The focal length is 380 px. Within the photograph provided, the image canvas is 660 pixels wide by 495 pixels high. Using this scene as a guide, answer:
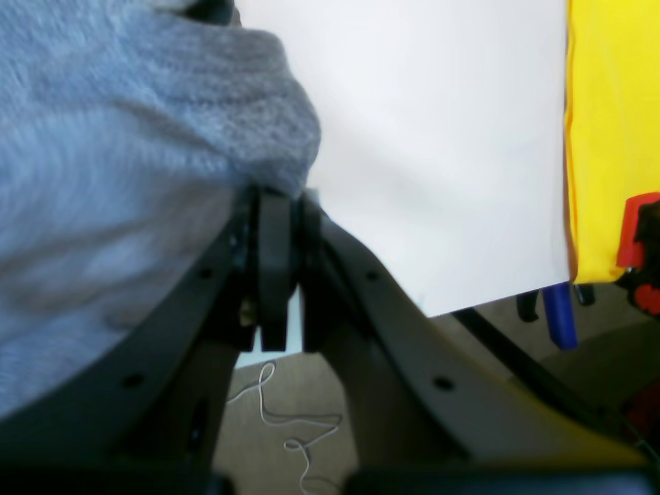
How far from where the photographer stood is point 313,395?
46.86 inches

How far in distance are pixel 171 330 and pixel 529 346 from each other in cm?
155.6

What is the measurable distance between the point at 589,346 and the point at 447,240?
1.540 m

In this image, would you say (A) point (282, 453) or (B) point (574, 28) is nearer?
(B) point (574, 28)

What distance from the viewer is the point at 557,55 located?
9.57 inches

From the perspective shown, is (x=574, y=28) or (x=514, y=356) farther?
(x=514, y=356)

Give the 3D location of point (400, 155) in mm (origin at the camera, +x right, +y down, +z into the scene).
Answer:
(42, -57, 239)

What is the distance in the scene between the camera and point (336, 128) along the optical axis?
222mm

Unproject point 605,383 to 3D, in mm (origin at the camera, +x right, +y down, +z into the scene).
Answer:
(1062, 532, 1586)

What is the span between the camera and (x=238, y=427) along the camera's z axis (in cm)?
115.2

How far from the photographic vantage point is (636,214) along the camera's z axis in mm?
289

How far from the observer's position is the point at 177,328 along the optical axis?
0.066 metres

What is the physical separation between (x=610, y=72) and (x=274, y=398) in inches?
44.20

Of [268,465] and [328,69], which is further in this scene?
[268,465]

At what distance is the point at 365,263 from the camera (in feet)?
0.289

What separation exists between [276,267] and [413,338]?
0.118ft

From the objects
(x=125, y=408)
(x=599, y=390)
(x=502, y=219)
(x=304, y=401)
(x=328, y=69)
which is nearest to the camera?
(x=125, y=408)

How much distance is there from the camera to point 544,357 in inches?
56.82

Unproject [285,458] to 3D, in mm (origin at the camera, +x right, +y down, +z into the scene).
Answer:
(-151, 706, 1246)

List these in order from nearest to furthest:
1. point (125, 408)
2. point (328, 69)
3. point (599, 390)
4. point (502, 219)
point (125, 408)
point (328, 69)
point (502, 219)
point (599, 390)

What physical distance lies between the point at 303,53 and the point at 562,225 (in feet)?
0.721

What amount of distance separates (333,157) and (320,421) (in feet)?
3.873

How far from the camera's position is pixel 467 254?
0.280m
